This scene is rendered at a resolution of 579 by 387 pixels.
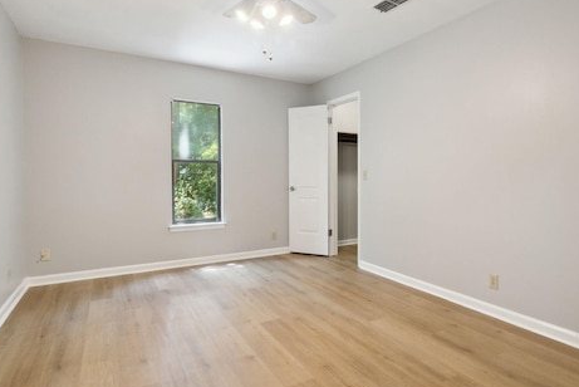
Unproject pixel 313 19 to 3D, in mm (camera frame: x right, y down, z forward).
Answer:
(205, -1392, 2612)

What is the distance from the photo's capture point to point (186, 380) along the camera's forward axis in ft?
6.63

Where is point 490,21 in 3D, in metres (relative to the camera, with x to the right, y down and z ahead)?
(1.74, -1.48, 2.65)

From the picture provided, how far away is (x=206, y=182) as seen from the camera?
480 cm

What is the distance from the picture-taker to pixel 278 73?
485 cm

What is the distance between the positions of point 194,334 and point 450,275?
7.68ft

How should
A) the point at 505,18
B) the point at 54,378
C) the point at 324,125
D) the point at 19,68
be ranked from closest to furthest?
the point at 54,378, the point at 505,18, the point at 19,68, the point at 324,125

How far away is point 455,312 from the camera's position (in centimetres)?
280

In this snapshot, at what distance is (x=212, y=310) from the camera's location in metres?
3.04

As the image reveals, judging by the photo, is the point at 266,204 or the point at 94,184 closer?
the point at 94,184

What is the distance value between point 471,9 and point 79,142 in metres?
4.35

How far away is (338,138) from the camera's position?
5540 millimetres

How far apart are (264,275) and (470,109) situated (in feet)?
9.46

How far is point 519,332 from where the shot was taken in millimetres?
2380

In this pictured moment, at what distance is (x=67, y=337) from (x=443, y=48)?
406 cm

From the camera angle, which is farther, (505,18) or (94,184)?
(94,184)

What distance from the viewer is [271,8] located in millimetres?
2373

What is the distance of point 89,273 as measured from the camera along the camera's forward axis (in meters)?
4.13

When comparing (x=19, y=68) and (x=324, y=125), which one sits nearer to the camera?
(x=19, y=68)

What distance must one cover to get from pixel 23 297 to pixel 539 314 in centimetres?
471

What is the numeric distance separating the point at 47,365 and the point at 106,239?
2.10 metres

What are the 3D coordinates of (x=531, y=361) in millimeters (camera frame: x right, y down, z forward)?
(1583, 1092, 1998)

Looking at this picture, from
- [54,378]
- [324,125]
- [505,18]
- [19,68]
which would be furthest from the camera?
[324,125]
